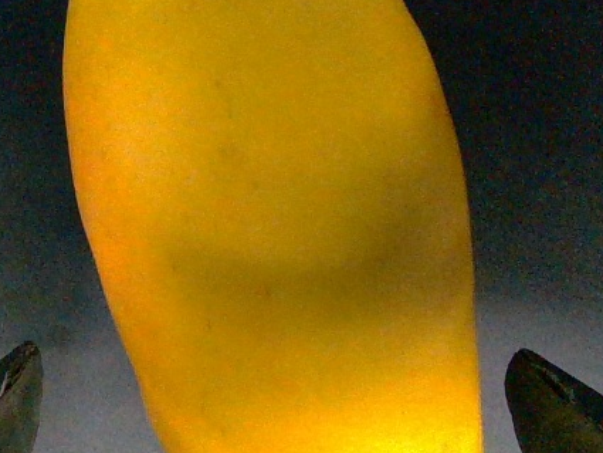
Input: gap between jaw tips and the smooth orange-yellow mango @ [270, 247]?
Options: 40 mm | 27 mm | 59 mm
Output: 40 mm
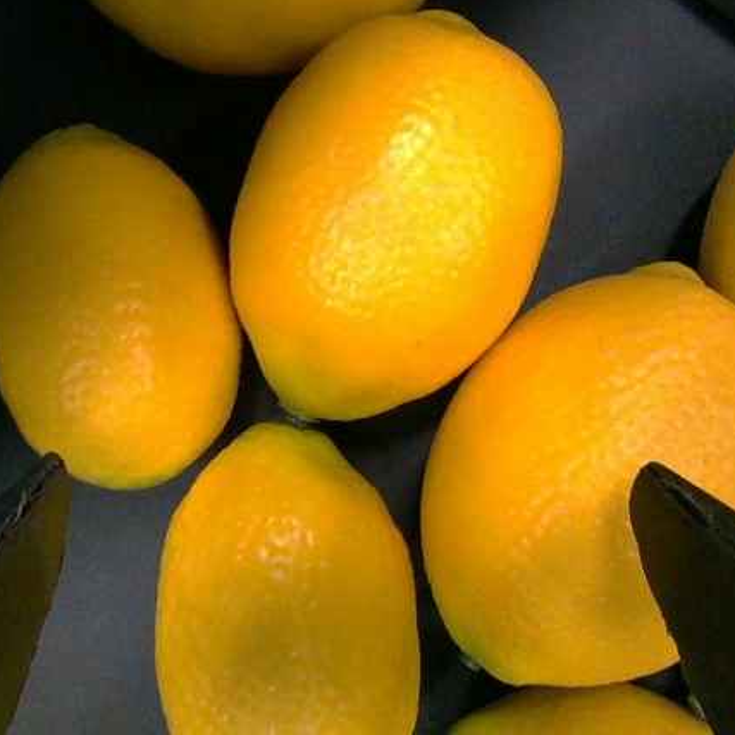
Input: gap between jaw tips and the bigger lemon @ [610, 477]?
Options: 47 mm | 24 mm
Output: 47 mm
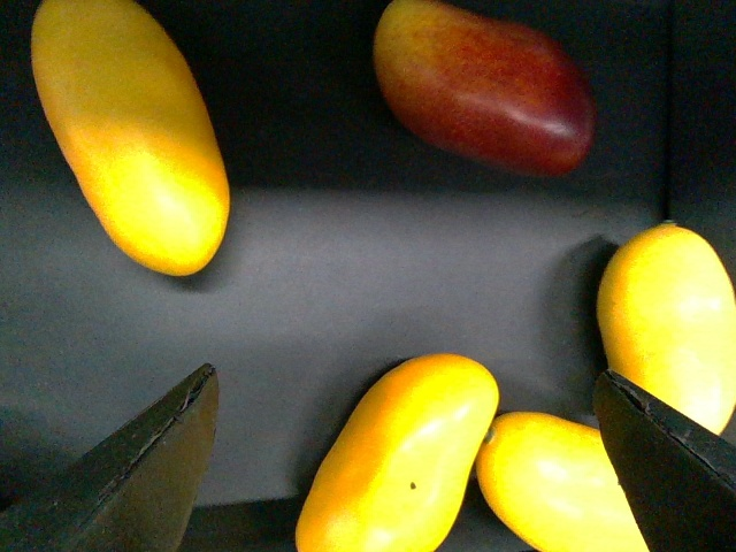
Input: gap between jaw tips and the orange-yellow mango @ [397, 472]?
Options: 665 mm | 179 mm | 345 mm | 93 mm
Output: 93 mm
